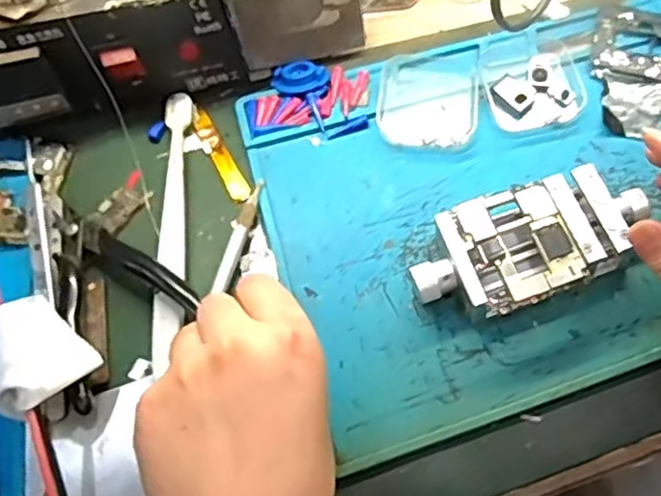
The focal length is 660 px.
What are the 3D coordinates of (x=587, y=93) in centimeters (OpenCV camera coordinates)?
(16.9, -10.2, 40.4)

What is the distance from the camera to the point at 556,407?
32.9 centimetres

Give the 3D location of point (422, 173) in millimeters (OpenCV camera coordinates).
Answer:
(59, -46, 405)

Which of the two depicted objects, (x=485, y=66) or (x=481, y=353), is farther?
(x=485, y=66)

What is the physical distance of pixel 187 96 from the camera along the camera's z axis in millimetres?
444

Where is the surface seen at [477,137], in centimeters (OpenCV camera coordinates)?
(9.5, -7.1, 40.9)

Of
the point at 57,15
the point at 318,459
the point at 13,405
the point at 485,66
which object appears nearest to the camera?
the point at 318,459

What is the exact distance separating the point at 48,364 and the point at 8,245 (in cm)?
9.8

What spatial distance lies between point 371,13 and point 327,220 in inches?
6.95

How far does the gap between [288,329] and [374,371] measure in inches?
3.27

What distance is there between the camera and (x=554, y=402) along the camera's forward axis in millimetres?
329

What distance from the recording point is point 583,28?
43.1 cm

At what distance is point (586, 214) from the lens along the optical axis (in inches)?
13.44

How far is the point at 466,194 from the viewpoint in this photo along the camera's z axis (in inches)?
15.46

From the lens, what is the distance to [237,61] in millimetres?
435

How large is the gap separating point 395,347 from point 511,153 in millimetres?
144

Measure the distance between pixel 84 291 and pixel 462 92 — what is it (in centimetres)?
24.9

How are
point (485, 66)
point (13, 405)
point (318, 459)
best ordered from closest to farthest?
point (318, 459), point (13, 405), point (485, 66)

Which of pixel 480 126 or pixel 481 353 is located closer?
pixel 481 353

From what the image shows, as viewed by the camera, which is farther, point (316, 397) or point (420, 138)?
point (420, 138)

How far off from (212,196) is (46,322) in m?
0.112

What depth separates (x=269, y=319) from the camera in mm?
293

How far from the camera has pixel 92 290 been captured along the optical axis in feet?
1.308
